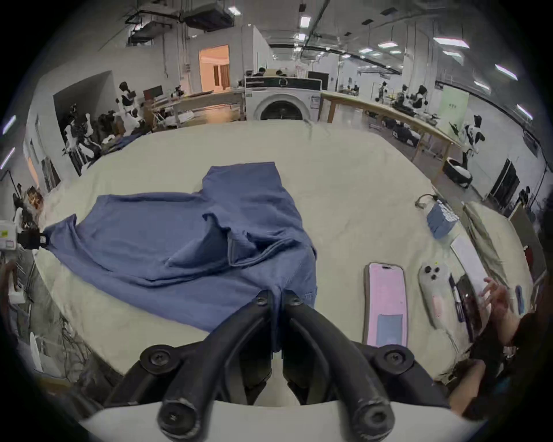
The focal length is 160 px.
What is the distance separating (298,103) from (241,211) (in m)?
1.209

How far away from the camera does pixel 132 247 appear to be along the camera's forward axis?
0.748ft

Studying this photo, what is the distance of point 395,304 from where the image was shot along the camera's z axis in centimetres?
19.1

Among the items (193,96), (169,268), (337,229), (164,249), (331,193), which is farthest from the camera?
(193,96)

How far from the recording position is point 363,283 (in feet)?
0.746

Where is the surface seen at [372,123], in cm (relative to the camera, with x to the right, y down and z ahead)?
(269.0, -274.1, 355.7)

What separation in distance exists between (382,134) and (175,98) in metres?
4.013

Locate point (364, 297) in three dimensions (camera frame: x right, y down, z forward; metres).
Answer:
(0.136, 0.118, 0.212)

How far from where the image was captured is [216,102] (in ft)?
3.830

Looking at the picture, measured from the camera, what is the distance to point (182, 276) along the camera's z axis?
0.203 m

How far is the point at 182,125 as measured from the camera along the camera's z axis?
1.448 m

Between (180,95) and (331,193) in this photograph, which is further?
(180,95)

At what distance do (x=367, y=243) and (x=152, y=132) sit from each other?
4.350 metres

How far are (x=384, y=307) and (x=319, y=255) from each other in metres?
0.139

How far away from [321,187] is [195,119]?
1957 millimetres

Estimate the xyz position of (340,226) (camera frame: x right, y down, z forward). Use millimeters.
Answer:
(126, 10, 305)

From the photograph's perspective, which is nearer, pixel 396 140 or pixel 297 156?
pixel 297 156

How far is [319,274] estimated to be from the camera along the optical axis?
240 millimetres

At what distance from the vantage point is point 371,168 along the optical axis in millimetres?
474

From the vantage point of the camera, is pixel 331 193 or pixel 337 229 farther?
pixel 331 193

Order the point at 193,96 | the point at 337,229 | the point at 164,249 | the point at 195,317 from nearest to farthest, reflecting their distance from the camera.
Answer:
the point at 195,317
the point at 164,249
the point at 337,229
the point at 193,96

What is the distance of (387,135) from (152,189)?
14.394ft

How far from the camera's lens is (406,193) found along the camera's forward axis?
40.0 centimetres
